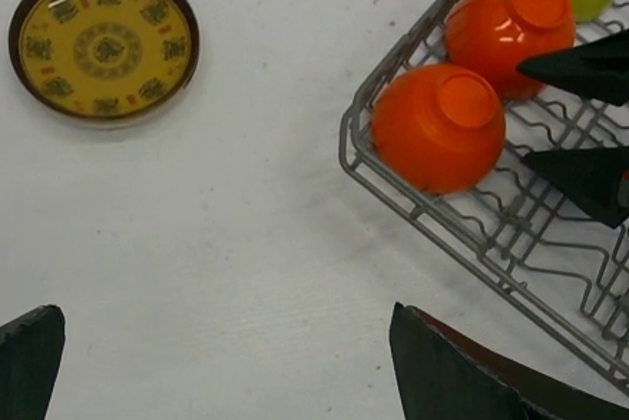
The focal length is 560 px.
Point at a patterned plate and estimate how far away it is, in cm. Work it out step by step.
Pixel: (105, 33)
Endpoints: (16, 11), (194, 71)
Apparent span = √((194 − 16)² + (71 − 11)²) = 188 px
True span ≈ 15.2 cm
Distance from the camera = focal length × true span ÷ apparent span = 560 × 15.2 ÷ 188 = 45.3 cm
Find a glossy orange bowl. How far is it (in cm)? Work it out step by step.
Pixel: (439, 116)
Endpoints: (395, 80), (487, 172)
Apparent span = √((487 − 395)² + (172 − 80)²) = 130 px
True span ≈ 10.3 cm
Distance from the camera = focal length × true span ÷ apparent span = 560 × 10.3 ÷ 130 = 44.4 cm
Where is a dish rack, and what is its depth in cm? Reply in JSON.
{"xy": [613, 293], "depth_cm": 46.3}
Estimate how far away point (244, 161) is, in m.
0.462
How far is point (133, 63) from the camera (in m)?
0.457
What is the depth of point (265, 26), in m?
0.497
